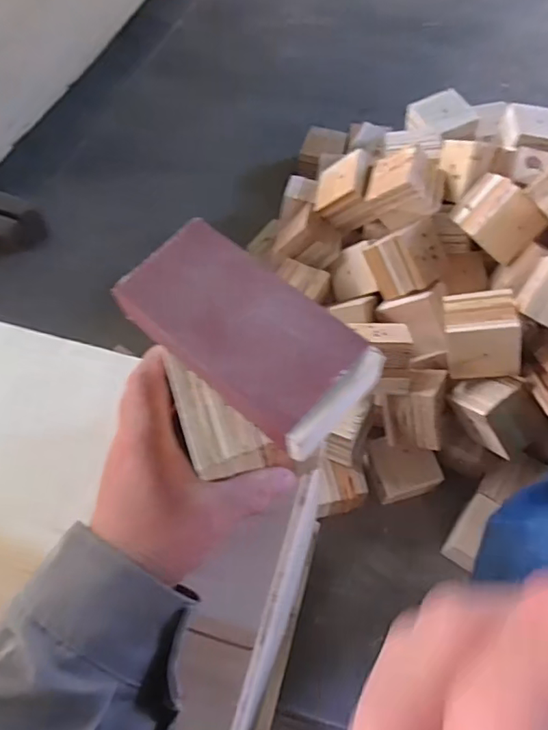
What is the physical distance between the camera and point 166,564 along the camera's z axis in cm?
29.7

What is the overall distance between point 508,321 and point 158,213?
3.630ft

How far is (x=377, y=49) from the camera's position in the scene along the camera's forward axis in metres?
1.533

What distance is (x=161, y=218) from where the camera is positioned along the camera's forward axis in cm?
153.5

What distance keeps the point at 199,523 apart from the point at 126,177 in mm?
1384

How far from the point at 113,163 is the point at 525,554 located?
1.398m

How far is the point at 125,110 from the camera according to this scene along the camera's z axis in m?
1.481

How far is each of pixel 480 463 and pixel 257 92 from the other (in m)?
1.208

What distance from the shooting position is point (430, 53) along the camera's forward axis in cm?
149.4

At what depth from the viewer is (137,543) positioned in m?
0.295

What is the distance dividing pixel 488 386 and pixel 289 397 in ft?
1.927

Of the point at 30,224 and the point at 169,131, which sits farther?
the point at 169,131

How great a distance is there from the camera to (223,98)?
1.523 meters

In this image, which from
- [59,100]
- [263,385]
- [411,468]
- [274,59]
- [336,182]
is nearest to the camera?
[263,385]

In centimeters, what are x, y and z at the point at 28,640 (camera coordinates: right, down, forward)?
(-12.7, 14.2, 27.6)

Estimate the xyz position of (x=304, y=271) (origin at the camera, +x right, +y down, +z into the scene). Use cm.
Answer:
(5.3, -16.0, 92.0)

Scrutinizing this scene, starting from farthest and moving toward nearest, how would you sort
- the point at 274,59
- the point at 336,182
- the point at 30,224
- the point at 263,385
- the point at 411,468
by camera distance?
the point at 274,59, the point at 30,224, the point at 336,182, the point at 411,468, the point at 263,385

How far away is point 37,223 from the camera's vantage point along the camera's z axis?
130.9 cm

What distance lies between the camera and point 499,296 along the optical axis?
0.769 metres

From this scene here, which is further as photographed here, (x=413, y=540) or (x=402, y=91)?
(x=402, y=91)

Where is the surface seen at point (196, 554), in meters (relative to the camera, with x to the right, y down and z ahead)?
(-0.044, 0.109, 0.306)

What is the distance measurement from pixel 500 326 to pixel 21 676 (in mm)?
654

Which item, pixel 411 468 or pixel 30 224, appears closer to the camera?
pixel 411 468
